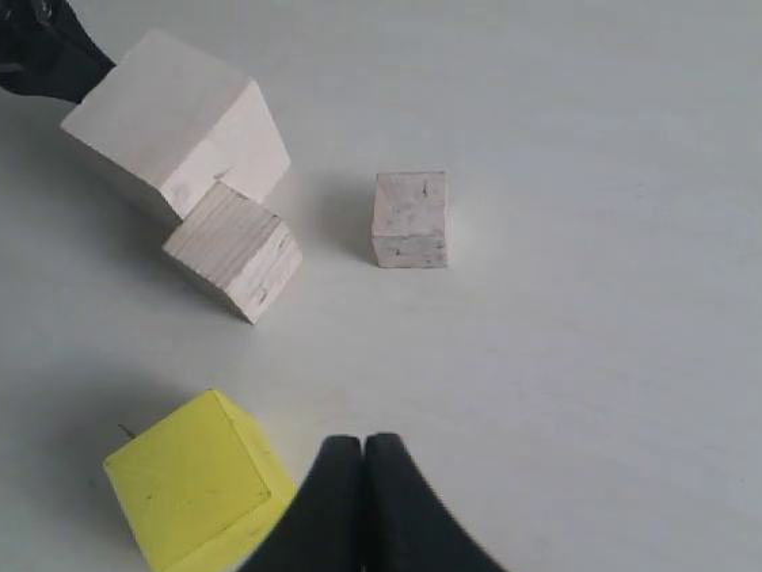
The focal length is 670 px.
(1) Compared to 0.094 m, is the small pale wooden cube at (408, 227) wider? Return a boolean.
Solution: False
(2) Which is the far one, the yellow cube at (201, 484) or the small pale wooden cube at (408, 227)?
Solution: small pale wooden cube
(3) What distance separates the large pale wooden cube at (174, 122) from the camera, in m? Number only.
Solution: 0.354
